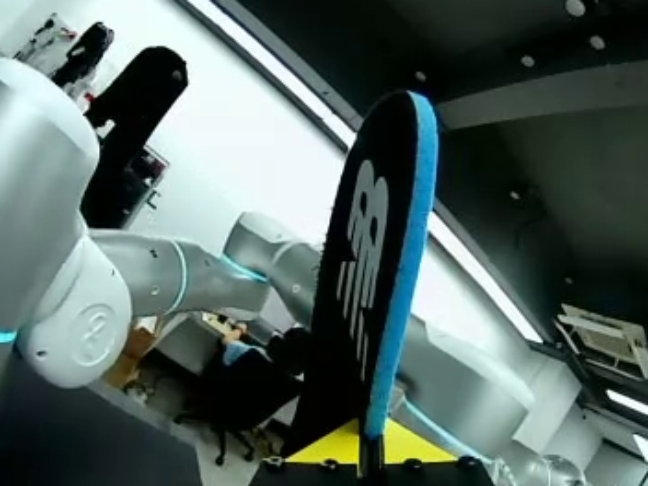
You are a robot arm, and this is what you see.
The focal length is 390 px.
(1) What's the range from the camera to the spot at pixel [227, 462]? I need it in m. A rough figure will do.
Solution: 2.3 metres.
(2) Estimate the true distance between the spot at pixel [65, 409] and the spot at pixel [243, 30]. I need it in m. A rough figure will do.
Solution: 2.8 metres.
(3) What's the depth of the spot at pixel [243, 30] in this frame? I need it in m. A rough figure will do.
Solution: 2.6 metres.
